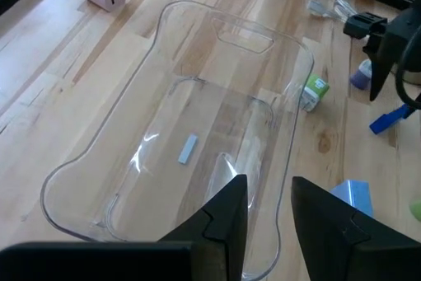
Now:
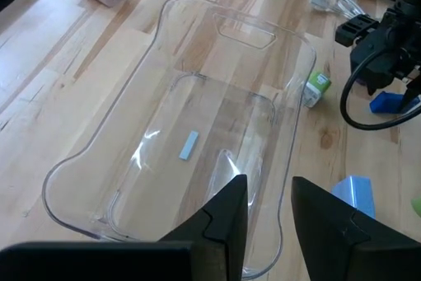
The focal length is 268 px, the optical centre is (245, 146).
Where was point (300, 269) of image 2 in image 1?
[298, 273]
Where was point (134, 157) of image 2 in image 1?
[133, 161]
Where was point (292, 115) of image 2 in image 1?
[291, 119]
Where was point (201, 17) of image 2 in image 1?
[200, 22]
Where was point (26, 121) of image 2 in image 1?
[25, 125]
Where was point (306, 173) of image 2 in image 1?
[304, 175]
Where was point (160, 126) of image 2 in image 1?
[159, 129]
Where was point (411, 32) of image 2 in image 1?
moved
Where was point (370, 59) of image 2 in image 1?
moved
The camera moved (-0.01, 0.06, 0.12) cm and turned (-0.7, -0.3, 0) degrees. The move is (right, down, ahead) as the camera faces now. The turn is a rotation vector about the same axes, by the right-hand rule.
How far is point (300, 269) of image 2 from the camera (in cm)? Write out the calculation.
Same point in image 1: (298, 273)
Lens distortion: small
Corrected for the turn = (298, 273) rotated by (0.7, 0.3, 0) degrees = (299, 269)
Shift in x = 299 - 300 = -1 px, too small to triangulate
Estimated depth ~ 28.8 cm
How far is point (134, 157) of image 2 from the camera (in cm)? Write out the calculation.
Same point in image 1: (133, 161)
Lens distortion: small
Corrected for the turn = (133, 161) rotated by (0.7, 0.3, 0) degrees = (135, 158)
Shift in x = 135 - 134 = 1 px, too small to triangulate
Estimated depth ~ 30.4 cm
